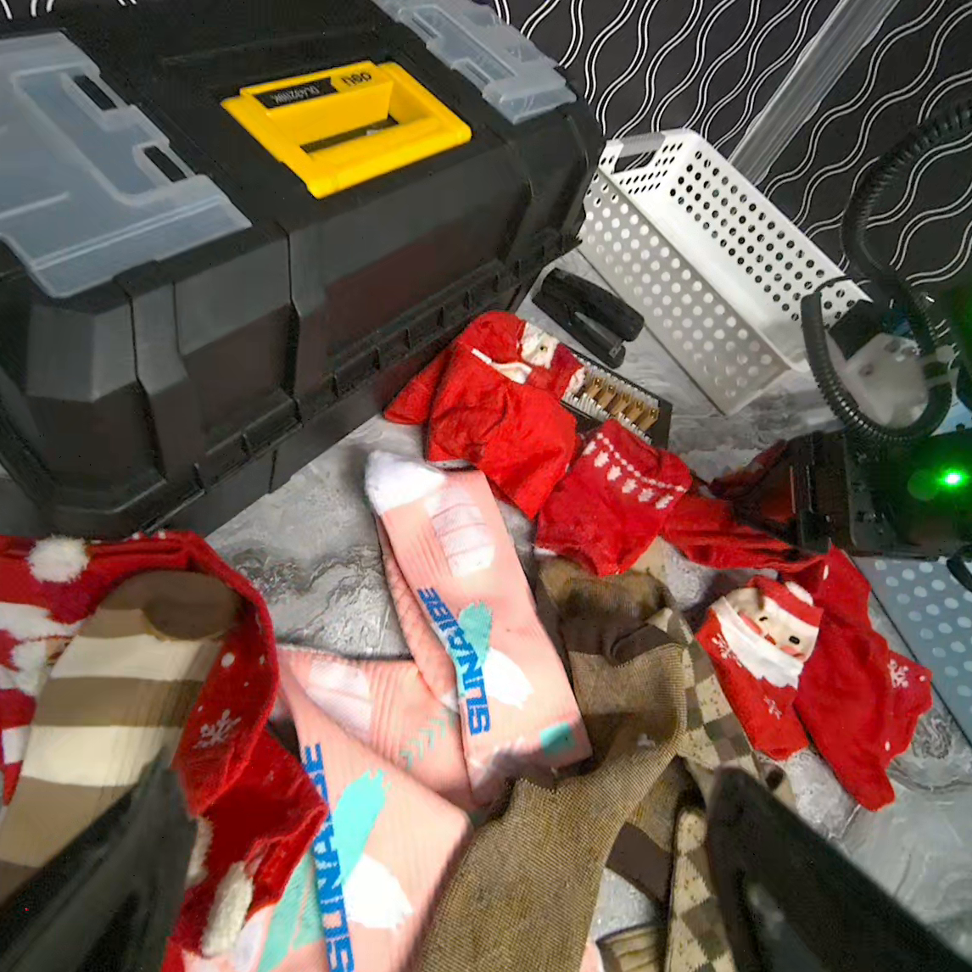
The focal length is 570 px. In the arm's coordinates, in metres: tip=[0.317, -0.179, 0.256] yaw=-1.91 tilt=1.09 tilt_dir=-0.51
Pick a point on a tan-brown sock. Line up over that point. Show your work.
Tan-brown sock: pixel (108, 706)
Spot straight below the gripper: (305, 860)
Offset right in the image ≈ -0.098 m
Offset up in the image ≈ 0.056 m
Image right, in the arm's axes = (cos(yaw), sin(yaw)) = (cos(-1.91), sin(-1.91)) = (-0.333, -0.943)
Image up, in the arm's axes = (-sin(yaw), cos(yaw)) = (0.943, -0.333)
Move = offset right × image right + offset up × image up = -0.098 × (-0.333, -0.943) + 0.056 × (0.943, -0.333) = (0.085, 0.074) m
Target = tip + move = (0.317, -0.179) + (0.085, 0.074) = (0.402, -0.105) m
Distance to move = √(0.085² + 0.074²) = 0.113 m
Lined up to begin with (within 0.02 m)? 0.113 ≥ 0.02, so no
